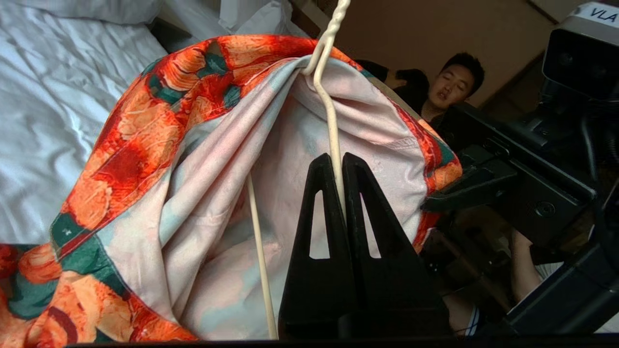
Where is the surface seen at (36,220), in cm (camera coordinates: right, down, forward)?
(-31.5, 4.6, 35.8)

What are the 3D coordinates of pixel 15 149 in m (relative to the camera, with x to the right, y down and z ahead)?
(-0.386, -0.041, 0.408)

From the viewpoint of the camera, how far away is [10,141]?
412 mm

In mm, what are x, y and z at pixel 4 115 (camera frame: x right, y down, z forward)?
(-426, -90, 434)

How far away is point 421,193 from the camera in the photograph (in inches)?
6.78

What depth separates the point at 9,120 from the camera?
433 mm

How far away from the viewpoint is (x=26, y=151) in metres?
0.416

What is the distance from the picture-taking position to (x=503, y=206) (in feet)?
0.697

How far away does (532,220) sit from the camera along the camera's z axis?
20.1cm

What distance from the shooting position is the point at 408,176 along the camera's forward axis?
0.573 ft

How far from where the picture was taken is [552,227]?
191 millimetres

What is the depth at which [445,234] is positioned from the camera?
109.8cm
